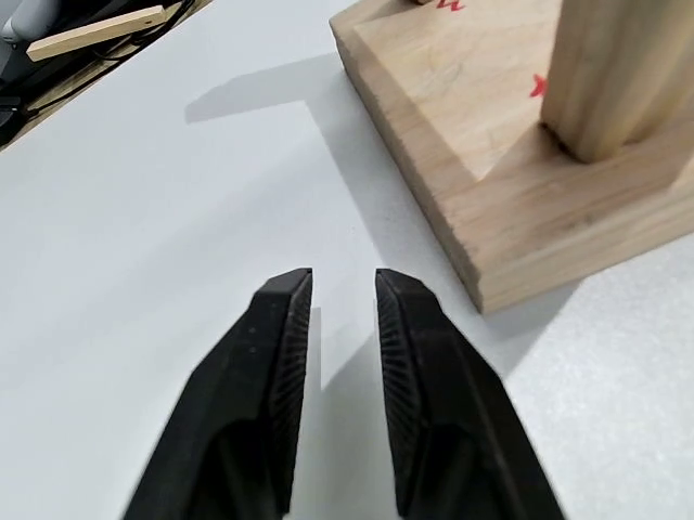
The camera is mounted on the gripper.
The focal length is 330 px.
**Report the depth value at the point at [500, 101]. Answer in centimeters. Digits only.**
10.3

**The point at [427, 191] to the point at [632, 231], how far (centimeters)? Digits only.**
5.1

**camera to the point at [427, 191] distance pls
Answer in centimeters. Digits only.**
9.8

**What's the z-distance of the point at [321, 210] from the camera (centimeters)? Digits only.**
13.8

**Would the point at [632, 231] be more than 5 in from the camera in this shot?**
No

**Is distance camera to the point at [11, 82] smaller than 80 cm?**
Yes

